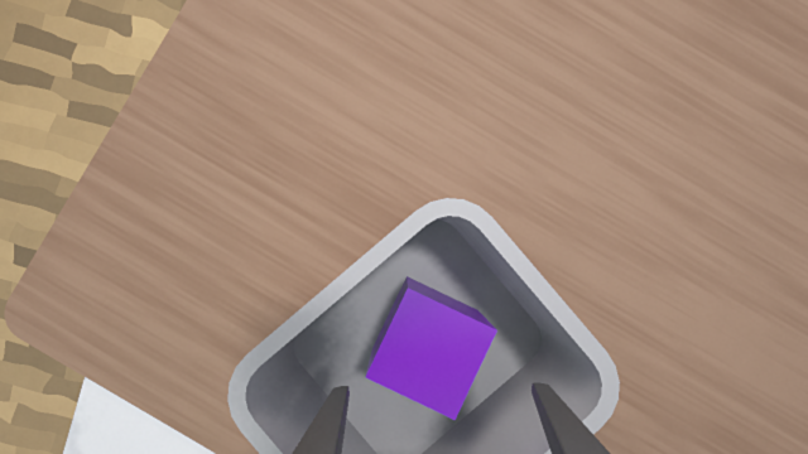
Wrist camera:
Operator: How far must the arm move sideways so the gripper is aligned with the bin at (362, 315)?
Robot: left by 3.4 cm
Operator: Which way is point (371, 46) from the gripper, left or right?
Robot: left
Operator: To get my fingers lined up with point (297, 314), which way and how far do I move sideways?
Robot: left by 5.2 cm
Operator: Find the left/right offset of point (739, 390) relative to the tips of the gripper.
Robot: right by 16.9 cm
